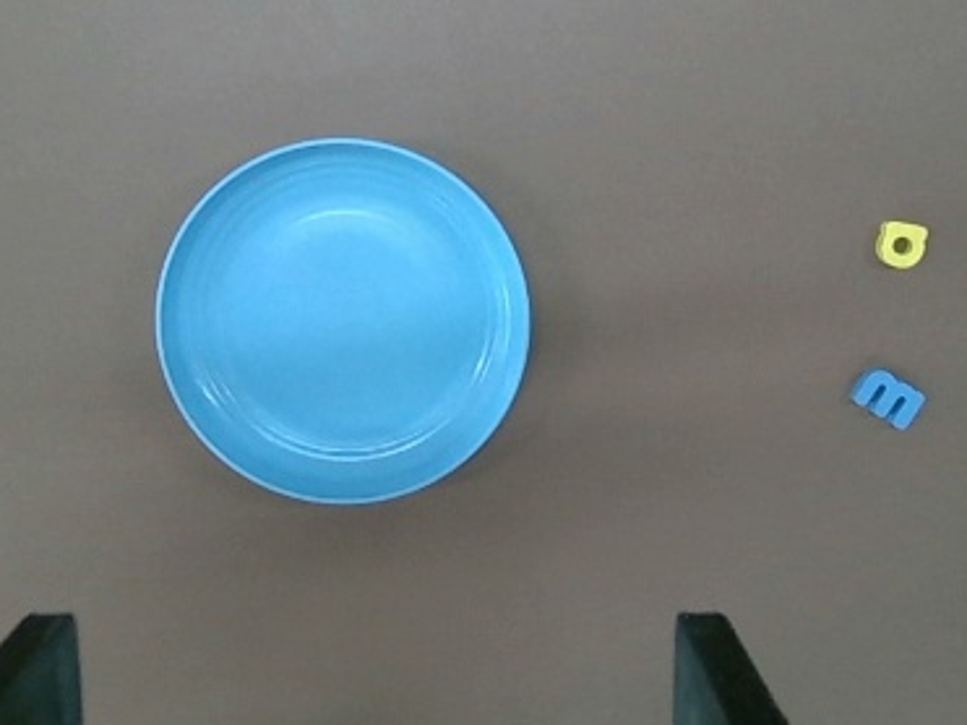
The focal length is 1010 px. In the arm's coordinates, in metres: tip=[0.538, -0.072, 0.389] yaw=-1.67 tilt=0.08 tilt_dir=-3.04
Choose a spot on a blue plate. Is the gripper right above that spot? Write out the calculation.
Blue plate: pixel (345, 288)
Spot straight below the gripper: (413, 249)
Error right in the image ≈ -0.038 m
Error up in the image ≈ -0.020 m
Image right, in the arm's axes = (cos(yaw), sin(yaw)) = (cos(-1.67), sin(-1.67)) = (-0.099, -0.995)
Image up, in the arm's axes = (-sin(yaw), cos(yaw)) = (0.995, -0.099)
Move = error right * image right + error up * image up = -0.038 * (-0.099, -0.995) + (-0.020) * (0.995, -0.099) = (-0.016, 0.040) m
Goal = tip + move = (0.538, -0.072) + (-0.016, 0.040) = (0.522, -0.032) m
Distance to move = sqrt((-0.016)^2 + 0.040^2) = 0.043 m
Lined up (within 0.02 m)? 0.043 >= 0.02, so no
